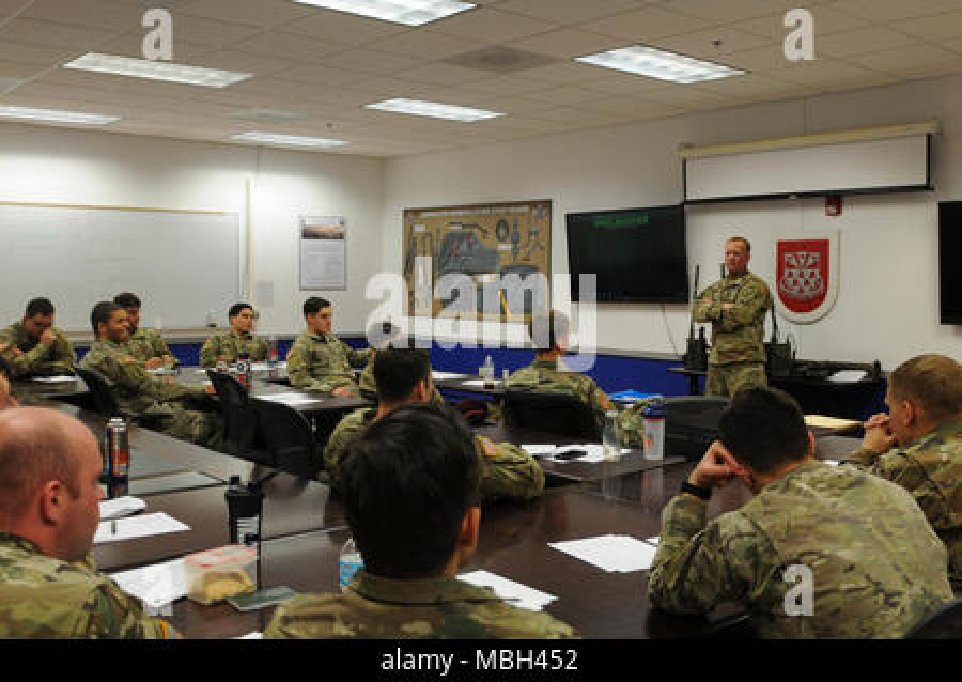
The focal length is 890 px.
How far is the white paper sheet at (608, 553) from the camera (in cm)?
227.1
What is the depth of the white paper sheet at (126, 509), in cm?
266.0
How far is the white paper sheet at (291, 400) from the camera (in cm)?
539.1
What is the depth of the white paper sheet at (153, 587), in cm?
202.3
